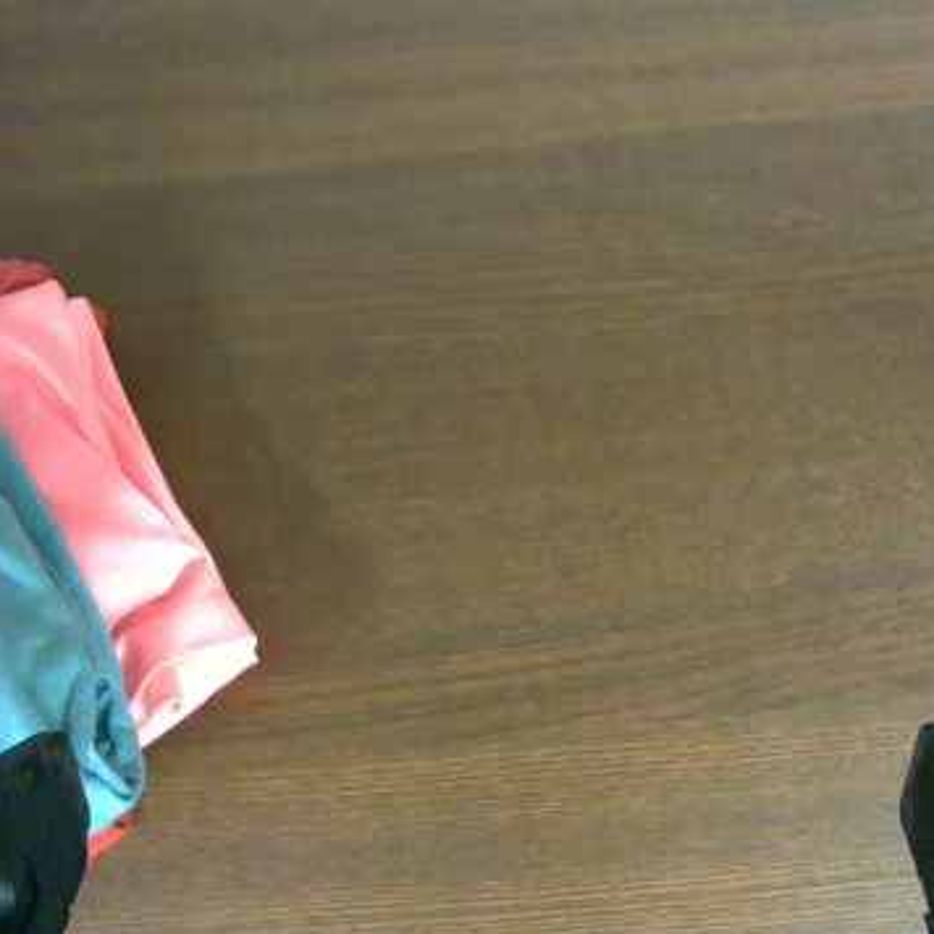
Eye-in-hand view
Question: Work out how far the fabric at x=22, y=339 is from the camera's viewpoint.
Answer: 31.5 cm.

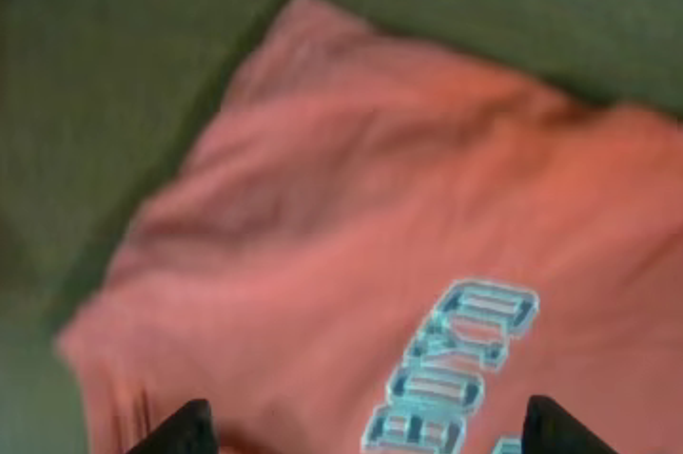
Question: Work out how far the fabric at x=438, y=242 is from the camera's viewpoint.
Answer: 29.5 cm.

